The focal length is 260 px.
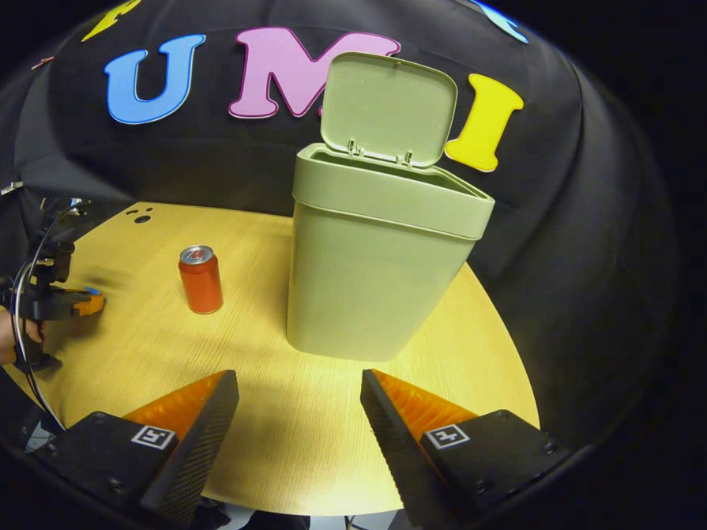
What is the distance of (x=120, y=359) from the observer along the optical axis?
0.762 feet

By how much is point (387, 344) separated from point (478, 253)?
0.58m

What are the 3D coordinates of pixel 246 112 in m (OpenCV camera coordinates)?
(-0.214, -0.393, 0.435)

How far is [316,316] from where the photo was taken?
0.31 m

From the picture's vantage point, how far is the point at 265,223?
667mm

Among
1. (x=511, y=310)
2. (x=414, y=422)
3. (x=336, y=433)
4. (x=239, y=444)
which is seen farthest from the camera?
(x=511, y=310)

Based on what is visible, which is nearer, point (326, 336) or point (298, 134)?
point (326, 336)

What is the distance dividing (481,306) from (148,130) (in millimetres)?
984

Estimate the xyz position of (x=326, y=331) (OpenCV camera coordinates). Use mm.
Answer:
(-33, 100, 326)

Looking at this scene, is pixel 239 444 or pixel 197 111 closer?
pixel 239 444

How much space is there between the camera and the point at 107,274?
0.35 metres

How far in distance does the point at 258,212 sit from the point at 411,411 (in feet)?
2.32

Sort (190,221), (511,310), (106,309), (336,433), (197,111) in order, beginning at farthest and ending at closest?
(511,310), (190,221), (197,111), (106,309), (336,433)

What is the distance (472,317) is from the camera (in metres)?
0.51

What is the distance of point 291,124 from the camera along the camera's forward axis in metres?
0.47

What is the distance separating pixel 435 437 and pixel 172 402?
11.7cm

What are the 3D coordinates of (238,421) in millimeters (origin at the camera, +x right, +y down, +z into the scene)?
(-131, 225, 237)

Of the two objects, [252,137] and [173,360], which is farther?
[252,137]

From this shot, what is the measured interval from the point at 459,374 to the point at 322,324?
268 mm

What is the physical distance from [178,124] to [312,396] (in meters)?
0.71

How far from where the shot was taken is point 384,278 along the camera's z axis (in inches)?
10.56

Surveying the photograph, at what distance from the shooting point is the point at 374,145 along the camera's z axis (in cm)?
35.0

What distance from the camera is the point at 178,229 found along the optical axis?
1.811 feet
